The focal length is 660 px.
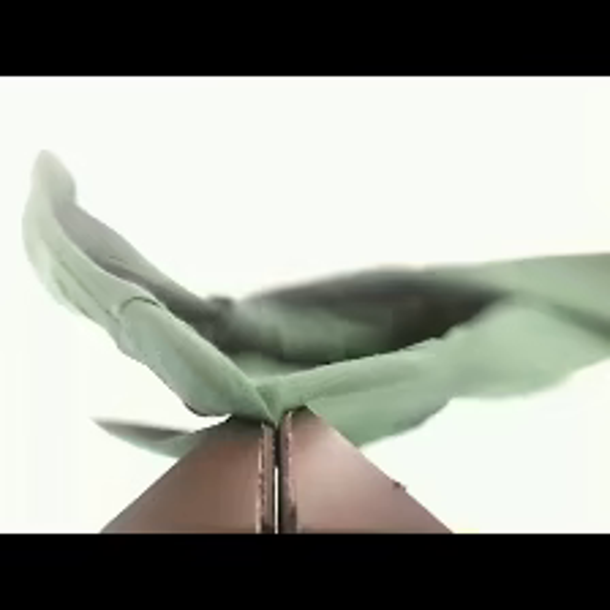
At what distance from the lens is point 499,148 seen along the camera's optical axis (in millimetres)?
814

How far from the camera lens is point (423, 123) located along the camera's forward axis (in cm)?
76.0

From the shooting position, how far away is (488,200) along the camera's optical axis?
2.538 ft

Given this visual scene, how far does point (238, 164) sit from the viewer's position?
0.615 m

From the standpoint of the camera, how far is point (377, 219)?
2.237 ft

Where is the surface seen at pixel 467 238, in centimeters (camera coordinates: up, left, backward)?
(8.7, -20.6, -73.6)

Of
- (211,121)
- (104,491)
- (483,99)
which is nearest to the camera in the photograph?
(104,491)

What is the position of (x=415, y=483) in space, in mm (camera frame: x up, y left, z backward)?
(-153, -119, -594)

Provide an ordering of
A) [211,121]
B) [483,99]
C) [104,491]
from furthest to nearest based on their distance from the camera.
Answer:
1. [483,99]
2. [211,121]
3. [104,491]

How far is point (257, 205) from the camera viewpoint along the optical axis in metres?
0.615

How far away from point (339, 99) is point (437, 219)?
169 mm

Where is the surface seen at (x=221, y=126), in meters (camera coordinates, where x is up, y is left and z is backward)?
(0.178, 0.058, -0.615)

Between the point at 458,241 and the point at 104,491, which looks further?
the point at 458,241

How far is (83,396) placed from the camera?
0.487m

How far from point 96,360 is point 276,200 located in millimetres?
236

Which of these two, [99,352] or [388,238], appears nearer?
[99,352]

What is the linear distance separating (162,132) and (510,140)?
0.471 metres

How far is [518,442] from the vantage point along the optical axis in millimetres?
668

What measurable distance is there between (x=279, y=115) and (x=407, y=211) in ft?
0.562

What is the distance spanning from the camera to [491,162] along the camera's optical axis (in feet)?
2.618

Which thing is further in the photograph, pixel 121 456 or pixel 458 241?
pixel 458 241

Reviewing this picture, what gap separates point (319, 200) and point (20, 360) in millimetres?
324

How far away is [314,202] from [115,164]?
0.197 m
